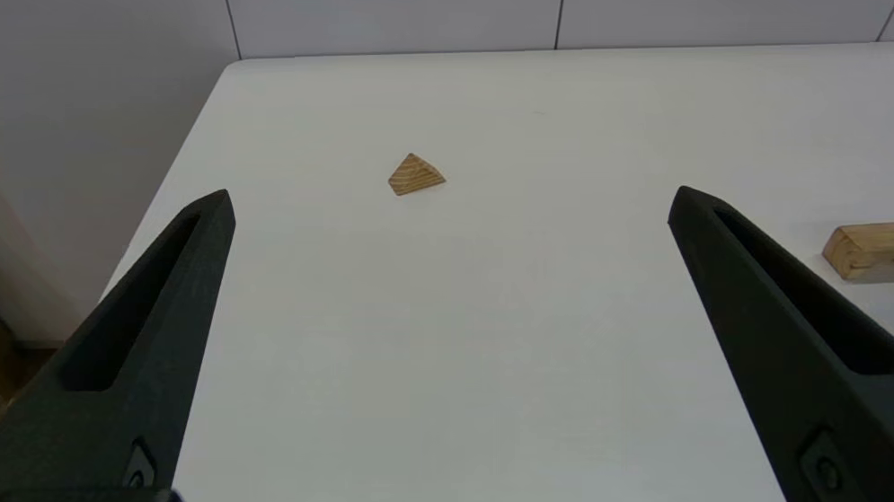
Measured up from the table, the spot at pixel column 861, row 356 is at 25.4 centimeters.
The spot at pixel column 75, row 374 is 25.7 centimeters above the table.
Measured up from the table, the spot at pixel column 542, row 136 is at 0.0 centimeters.
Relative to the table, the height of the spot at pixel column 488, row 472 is 0.0 centimeters.
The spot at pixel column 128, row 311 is 25.5 centimeters above the table.
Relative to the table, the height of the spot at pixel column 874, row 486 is 25.3 centimeters.
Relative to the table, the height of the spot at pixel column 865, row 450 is 25.5 centimeters.
